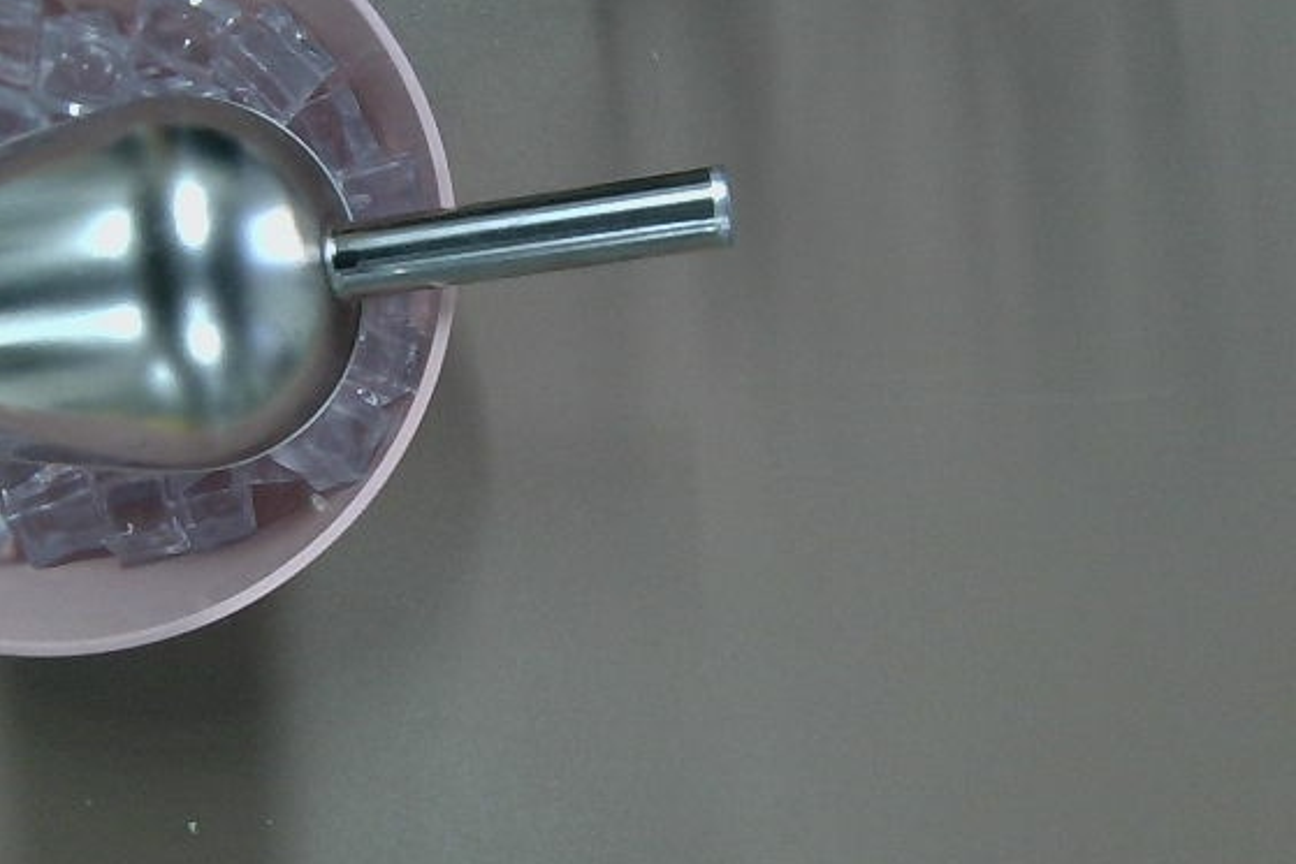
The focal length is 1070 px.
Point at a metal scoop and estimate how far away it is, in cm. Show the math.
Location: (124, 286)
Endpoints: (271, 123), (271, 445)
Apparent span = 445 - 123 = 322 px
True span ≈ 7.8 cm
Depth = focal length × true span / apparent span = 1070 × 7.8 / 322 = 25.9 cm
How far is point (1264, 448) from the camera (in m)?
0.39
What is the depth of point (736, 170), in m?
0.37
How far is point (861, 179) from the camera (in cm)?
37.4
